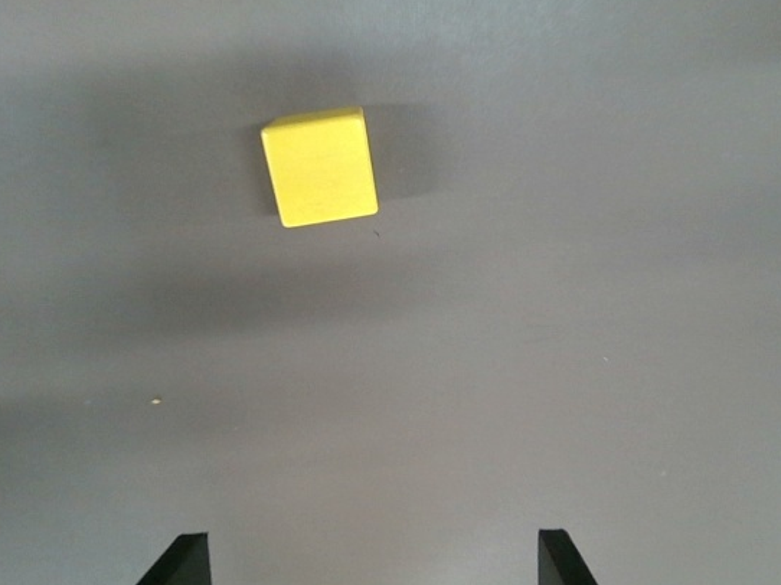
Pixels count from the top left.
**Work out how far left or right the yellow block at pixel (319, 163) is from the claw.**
Left 3 cm.

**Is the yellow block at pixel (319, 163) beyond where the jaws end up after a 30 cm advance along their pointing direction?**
No.

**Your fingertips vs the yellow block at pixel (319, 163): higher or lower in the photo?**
Lower.

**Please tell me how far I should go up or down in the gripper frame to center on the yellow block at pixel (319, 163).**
Up 13 cm.

